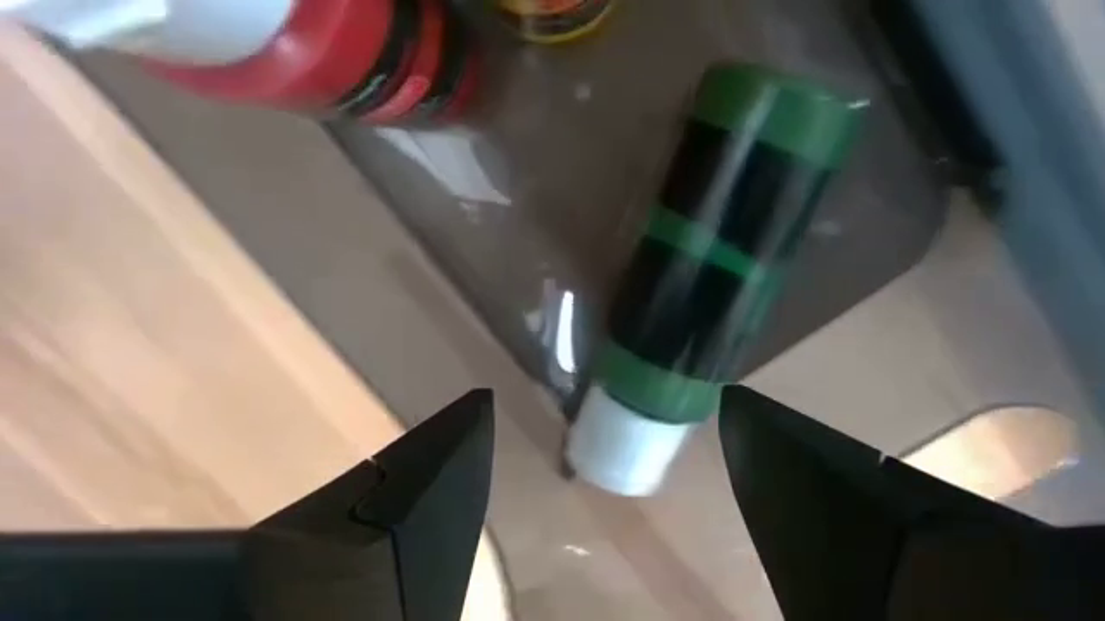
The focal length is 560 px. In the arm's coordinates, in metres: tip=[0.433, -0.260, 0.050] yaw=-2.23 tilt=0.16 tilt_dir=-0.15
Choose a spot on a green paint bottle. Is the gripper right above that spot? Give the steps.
Green paint bottle: pixel (708, 283)
Spot straight below the gripper: (617, 363)
Error right in the picture ≈ 0.020 m
Error up in the picture ≈ 0.022 m
Picture right, in the arm's axes = (cos(yaw), sin(yaw)) = (cos(-2.23), sin(-2.23)) = (-0.612, -0.790)
Picture up, in the arm's axes = (-sin(yaw), cos(yaw)) = (0.790, -0.612)
Move = error right × picture right + error up × picture up = 0.020 × (-0.612, -0.790) + 0.022 × (0.790, -0.612) = (0.005, -0.029) m
Goal = tip + move = (0.433, -0.260) + (0.005, -0.029) = (0.438, -0.289) m
Distance to move = √(0.005² + (-0.029)²) = 0.029 m
Lined up (within 0.02 m)? 0.029 ≥ 0.02, so no
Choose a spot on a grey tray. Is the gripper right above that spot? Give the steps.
Grey tray: pixel (812, 328)
Spot straight below the gripper: (617, 363)
Error right in the picture ≈ 0.055 m
Error up in the picture ≈ 0.004 m
Picture right, in the arm's axes = (cos(yaw), sin(yaw)) = (cos(-2.23), sin(-2.23)) = (-0.612, -0.790)
Picture up, in the arm's axes = (-sin(yaw), cos(yaw)) = (0.790, -0.612)
Move = error right × picture right + error up × picture up = 0.055 × (-0.612, -0.790) + 0.004 × (0.790, -0.612) = (-0.031, -0.046) m
Goal = tip + move = (0.433, -0.260) + (-0.031, -0.046) = (0.402, -0.306) m
Distance to move = √((-0.031)² + (-0.046)²) = 0.055 m
Lined up (within 0.02 m)? 0.055 ≥ 0.02, so no
